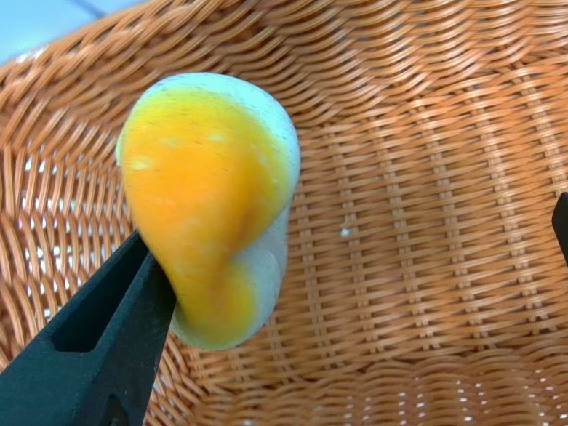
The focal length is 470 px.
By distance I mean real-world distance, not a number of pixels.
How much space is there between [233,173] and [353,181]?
147 mm

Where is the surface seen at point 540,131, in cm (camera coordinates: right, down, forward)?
(10.9, -3.5, 19.1)

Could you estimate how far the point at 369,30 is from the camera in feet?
0.579

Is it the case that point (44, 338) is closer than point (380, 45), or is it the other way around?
point (44, 338)

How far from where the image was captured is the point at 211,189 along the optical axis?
7.9cm

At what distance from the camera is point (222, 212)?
0.081 meters

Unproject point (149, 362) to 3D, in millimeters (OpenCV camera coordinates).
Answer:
(-25, 29, 92)

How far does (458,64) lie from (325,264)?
106 millimetres

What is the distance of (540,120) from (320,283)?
0.397 feet

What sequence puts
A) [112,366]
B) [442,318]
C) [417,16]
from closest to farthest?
[112,366] < [417,16] < [442,318]

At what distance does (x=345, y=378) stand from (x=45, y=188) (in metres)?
0.156

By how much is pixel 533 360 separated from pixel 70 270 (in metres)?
0.201

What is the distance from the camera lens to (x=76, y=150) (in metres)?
0.218

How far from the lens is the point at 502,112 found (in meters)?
0.197

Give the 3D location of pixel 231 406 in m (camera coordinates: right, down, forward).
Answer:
(-0.025, 0.092, 0.225)

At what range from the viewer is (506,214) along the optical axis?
0.196 meters

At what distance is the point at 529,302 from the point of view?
0.622ft

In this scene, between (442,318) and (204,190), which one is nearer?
(204,190)

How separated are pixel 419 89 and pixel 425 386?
128 mm

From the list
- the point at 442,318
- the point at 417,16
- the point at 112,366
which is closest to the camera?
the point at 112,366

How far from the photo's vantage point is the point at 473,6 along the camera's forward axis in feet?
0.556

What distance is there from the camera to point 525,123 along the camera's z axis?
19.4cm

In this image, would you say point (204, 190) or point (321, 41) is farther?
point (321, 41)
